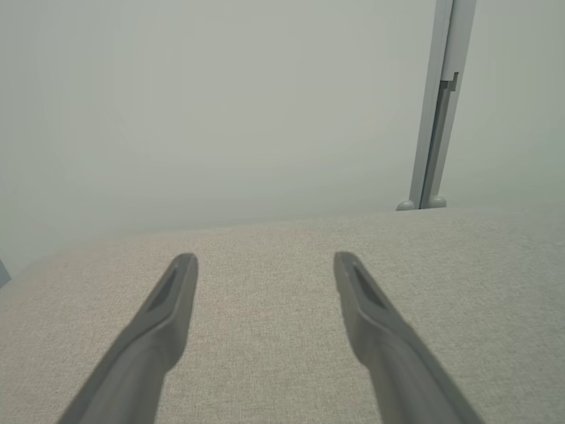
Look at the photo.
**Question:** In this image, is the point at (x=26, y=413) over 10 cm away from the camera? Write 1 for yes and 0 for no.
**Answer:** 1

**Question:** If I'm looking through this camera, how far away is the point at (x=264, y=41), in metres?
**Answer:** Approx. 0.624 m

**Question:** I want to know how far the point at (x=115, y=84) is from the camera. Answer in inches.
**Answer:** Approx. 24.2 in

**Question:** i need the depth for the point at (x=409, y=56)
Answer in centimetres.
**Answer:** Approx. 66.7 cm

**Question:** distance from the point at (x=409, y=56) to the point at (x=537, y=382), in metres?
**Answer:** Approx. 0.604 m

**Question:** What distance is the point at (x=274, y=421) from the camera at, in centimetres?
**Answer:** Approx. 21.7 cm

